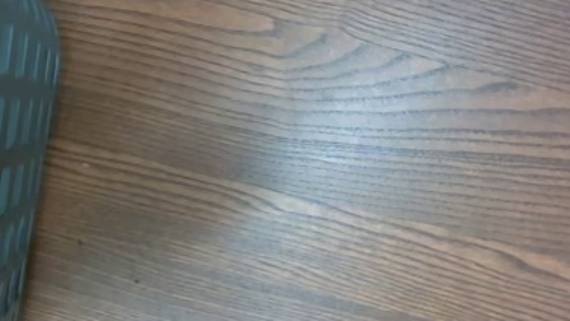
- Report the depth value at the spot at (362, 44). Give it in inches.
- 14.8 inches
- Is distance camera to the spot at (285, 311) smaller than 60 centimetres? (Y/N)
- Y
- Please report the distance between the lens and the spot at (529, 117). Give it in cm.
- 39.5 centimetres
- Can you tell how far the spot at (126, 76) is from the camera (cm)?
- 35.8 centimetres
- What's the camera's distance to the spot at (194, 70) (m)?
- 0.364 metres
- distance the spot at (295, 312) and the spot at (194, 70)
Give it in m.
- 0.202 metres
